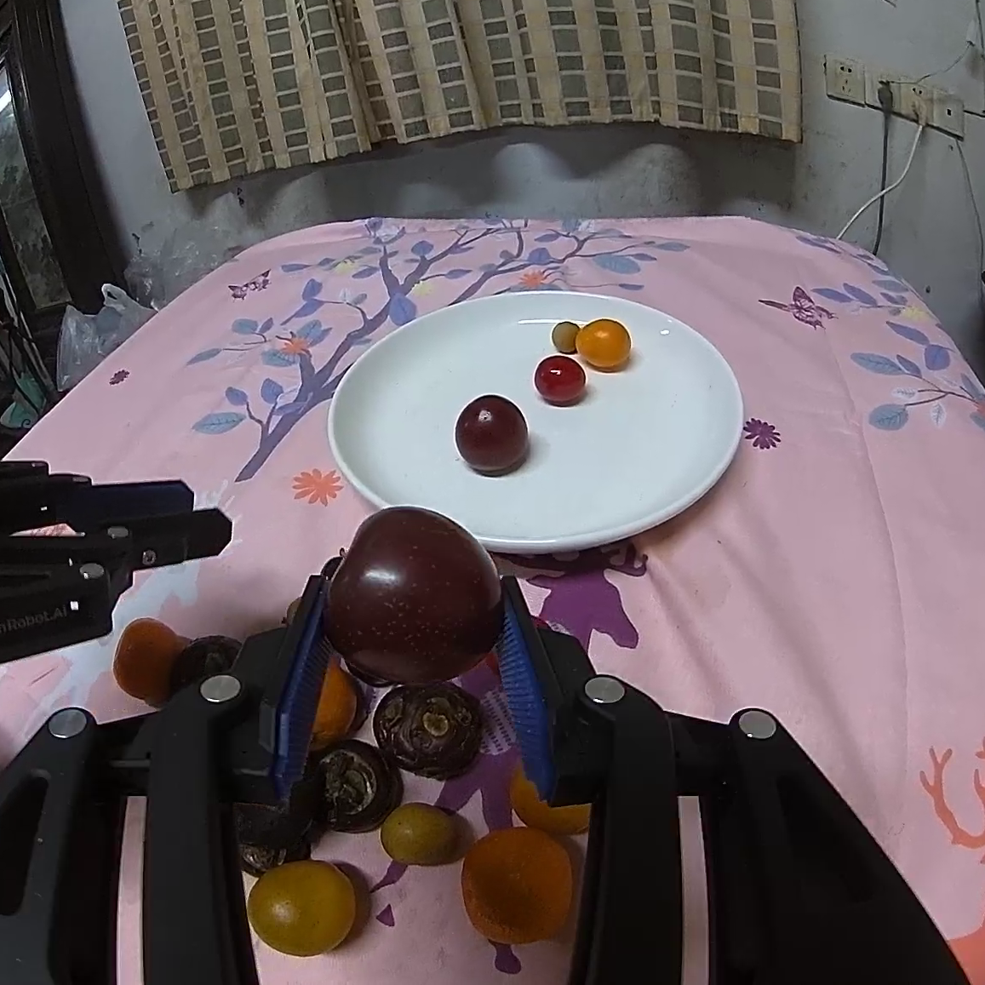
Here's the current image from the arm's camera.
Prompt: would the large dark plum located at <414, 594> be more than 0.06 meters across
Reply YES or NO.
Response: NO

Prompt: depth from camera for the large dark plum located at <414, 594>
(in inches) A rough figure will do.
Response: 4 inches

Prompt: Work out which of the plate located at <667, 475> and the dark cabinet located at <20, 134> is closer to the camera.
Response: the plate

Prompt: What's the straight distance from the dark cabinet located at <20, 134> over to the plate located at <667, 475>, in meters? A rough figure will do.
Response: 1.77 meters

